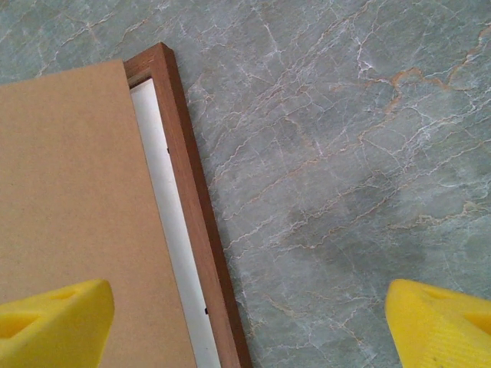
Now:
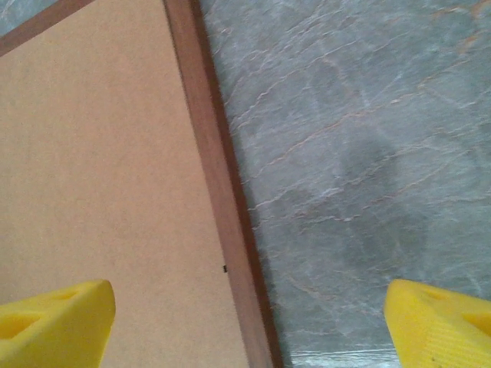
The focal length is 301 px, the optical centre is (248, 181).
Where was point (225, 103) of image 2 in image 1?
[210, 154]
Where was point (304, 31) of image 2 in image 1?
[269, 97]
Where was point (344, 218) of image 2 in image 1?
[310, 246]
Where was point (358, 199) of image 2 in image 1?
[320, 230]
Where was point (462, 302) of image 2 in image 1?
on the gripper
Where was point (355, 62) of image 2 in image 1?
[310, 120]
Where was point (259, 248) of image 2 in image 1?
[243, 274]
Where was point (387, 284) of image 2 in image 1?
[348, 300]
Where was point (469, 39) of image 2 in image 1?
[392, 102]
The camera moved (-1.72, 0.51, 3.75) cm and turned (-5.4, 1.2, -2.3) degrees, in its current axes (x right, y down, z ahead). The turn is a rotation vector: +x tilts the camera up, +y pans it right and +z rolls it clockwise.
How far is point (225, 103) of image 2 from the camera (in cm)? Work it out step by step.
Match in image 1: (210, 154)
Lens distortion: small
With the camera's turn undone = (210, 154) rotated by (5.4, -1.2, 2.3) degrees = (205, 123)
Disparity in x = 205 - 225 = -20 px
Pixels from centre = 205 - 248 = -43 px
Depth = (focal length * move right - pixels from centre * move ahead) / disparity = (301 * (-1.72) - (-43) * 3.75) / (-20) = (-517.72 - (-161.25)) / (-20) = -356.47 / (-20) = 17.8 cm
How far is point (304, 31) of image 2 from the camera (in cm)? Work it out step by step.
Match in image 1: (269, 97)
Lens distortion: small
With the camera's turn undone = (269, 97) rotated by (5.4, -1.2, 2.3) degrees = (267, 66)
Disparity in x = 267 - 304 = -37 px
Pixels from centre = 267 - 248 = 19 px
Depth = (focal length * move right - pixels from centre * move ahead) / disparity = (301 * (-1.72) - 19 * 3.75) / (-37) = (-517.72 - 71.25) / (-37) = -588.97 / (-37) = 15.9 cm
